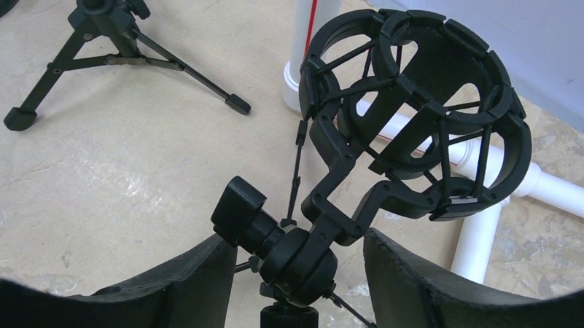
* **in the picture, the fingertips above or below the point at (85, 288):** Above
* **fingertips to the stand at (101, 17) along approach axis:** 14.8 cm
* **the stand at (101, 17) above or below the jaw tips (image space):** Above
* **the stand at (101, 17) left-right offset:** Left: 13.8 cm
